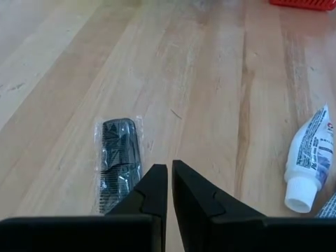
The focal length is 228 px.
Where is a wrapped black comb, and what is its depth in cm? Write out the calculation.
Location: (120, 157)
Edges: (100, 165), (140, 166)
Span in pixels = sqrt((140 - 100)^2 + (166 - 165)^2) = 40 px
Physical span ≈ 3.0 cm
Distance = focal length * physical span / span in pixels = 228 * 3.0 / 40 = 17.1 cm
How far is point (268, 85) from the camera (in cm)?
23.1
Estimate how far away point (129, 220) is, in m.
0.04
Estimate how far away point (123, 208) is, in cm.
6.2
